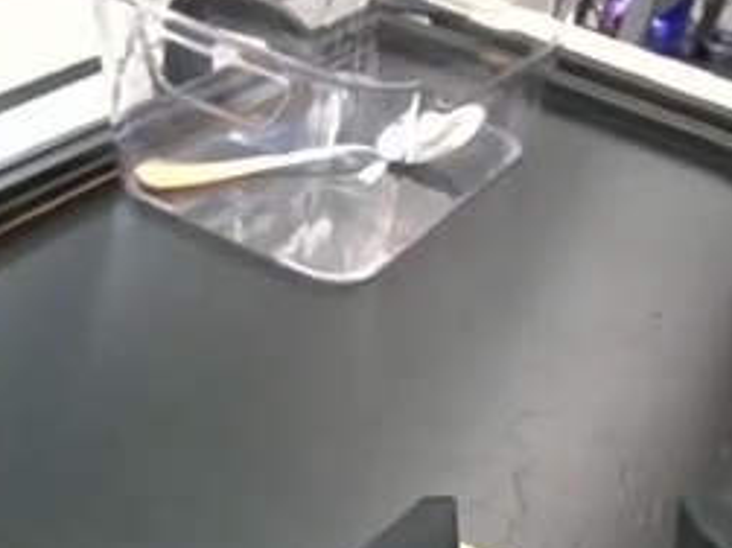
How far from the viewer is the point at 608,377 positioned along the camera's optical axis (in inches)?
16.86

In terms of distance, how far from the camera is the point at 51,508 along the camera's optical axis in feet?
1.077

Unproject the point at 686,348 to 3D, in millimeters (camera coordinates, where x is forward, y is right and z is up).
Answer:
(457, 161, -37)

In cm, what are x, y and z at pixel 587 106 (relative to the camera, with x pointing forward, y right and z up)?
(69.1, 16.3, 12.2)

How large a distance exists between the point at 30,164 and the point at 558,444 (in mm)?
285

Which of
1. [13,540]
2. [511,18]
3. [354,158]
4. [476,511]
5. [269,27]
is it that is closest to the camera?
[13,540]

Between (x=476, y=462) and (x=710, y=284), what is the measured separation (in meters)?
0.216

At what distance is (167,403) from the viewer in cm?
37.8

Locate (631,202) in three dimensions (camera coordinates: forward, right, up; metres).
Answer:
(0.580, 0.166, 0.045)

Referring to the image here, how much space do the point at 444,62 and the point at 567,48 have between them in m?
0.140

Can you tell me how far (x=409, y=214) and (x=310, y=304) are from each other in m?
0.102

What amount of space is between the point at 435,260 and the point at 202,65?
0.146 metres

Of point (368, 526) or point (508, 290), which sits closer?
point (368, 526)

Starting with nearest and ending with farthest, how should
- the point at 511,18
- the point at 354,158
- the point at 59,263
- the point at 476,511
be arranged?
the point at 476,511
the point at 59,263
the point at 354,158
the point at 511,18

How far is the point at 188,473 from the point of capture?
34.9 cm

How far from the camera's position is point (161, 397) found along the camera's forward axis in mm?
381

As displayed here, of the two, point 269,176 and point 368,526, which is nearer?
point 368,526

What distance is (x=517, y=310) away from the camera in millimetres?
465

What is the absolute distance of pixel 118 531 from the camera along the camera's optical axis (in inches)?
12.74

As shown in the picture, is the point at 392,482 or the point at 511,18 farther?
the point at 511,18

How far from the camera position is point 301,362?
412 mm

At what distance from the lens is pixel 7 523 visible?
32.1cm

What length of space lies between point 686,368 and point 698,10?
230.1 cm
